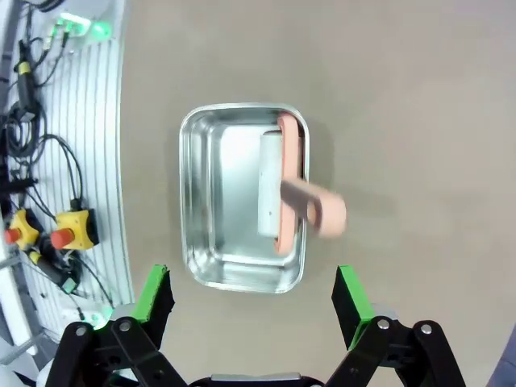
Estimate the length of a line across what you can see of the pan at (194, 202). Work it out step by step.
Physical size: about 18.8 cm
Opposite edges: (244, 103), (244, 291)
Apparent size = 291 - 103 = 188 px
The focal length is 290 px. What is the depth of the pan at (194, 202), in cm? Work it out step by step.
Distance = focal length * physical size / apparent size = 290 * 18.8 / 188 = 29.0 cm
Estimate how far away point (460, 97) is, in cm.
27.1
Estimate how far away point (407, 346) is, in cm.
8.5
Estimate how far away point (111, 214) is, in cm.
54.8
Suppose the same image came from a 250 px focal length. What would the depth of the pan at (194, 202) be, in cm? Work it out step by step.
Distance = focal length * physical size / apparent size = 250 * 18.8 / 188 = 25.0 cm
